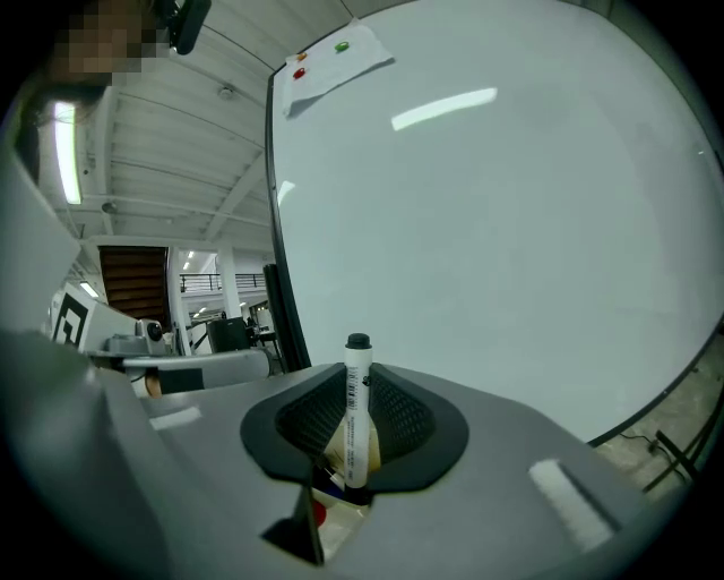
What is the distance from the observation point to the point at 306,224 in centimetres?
18.9

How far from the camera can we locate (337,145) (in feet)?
0.544

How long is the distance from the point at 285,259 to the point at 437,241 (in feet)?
0.573

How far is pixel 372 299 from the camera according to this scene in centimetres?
15.9

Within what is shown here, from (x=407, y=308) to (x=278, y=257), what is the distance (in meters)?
0.170

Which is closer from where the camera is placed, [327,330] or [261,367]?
[261,367]

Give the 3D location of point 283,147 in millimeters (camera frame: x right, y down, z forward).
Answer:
(-121, -211, 204)

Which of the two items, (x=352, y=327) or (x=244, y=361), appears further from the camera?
(x=352, y=327)

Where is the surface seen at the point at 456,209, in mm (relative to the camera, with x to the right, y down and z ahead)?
(77, -64, 124)

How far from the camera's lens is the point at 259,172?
1497 mm

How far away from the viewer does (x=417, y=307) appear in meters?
0.142

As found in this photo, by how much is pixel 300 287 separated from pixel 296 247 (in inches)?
1.90

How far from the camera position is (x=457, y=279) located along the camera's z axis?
5.00 inches

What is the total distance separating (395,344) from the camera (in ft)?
0.496

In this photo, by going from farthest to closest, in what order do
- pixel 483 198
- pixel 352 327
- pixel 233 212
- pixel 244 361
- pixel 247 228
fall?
pixel 247 228
pixel 233 212
pixel 352 327
pixel 483 198
pixel 244 361

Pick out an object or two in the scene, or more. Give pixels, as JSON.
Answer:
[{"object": "marker", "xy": [359, 409]}]

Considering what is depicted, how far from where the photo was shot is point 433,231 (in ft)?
0.436

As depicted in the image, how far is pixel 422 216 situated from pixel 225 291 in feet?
10.588
